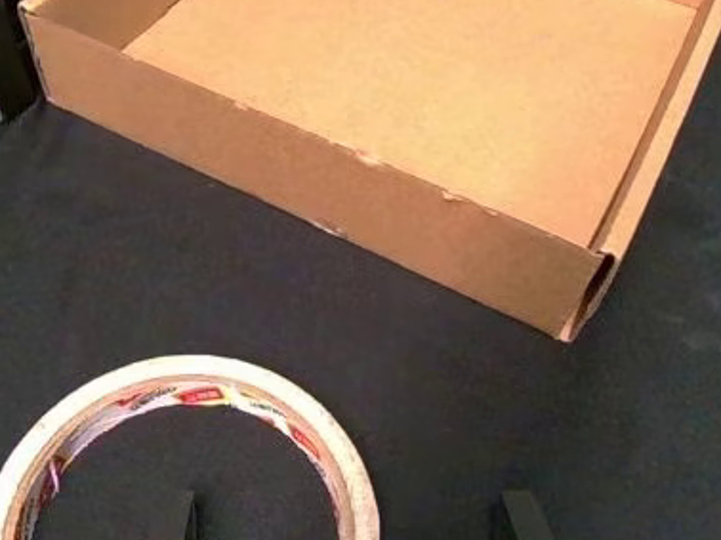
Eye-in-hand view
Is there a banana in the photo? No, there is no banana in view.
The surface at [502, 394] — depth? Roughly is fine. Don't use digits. twenty-one centimetres
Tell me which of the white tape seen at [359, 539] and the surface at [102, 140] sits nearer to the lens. the white tape seen at [359, 539]
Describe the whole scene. A shallow, open brown box sits on a dark surface at the top of the view, with some wear along its near edge. In the lower left is part of a pale ring that looks like a roll of tape, with red and white printing on its inside. The tips of two dark gripper fingers show at the bottom edge.
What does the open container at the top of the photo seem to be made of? Brown cardboard
